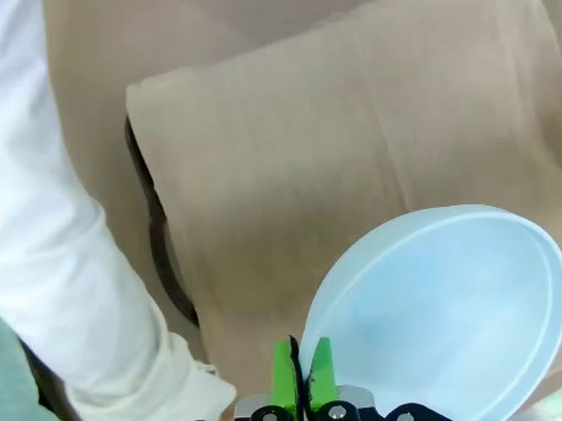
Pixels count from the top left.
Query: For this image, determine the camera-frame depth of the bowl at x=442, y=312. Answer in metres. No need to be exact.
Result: Roughly 0.15 m from the viewpoint.
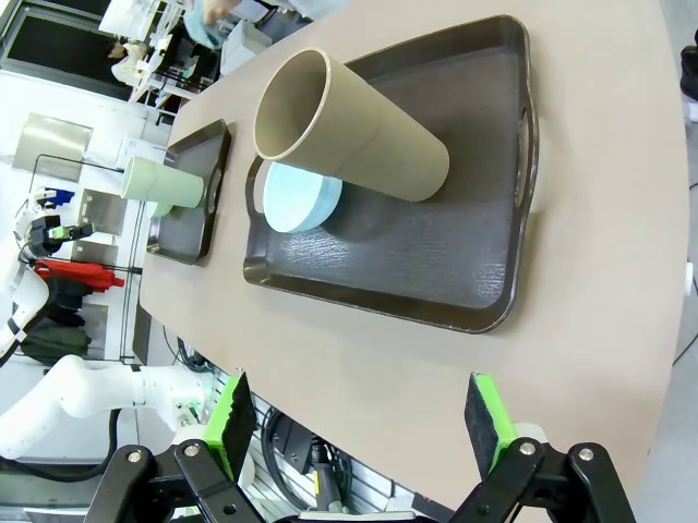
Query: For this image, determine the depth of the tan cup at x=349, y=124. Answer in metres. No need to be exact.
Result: Roughly 0.25 m from the viewpoint.
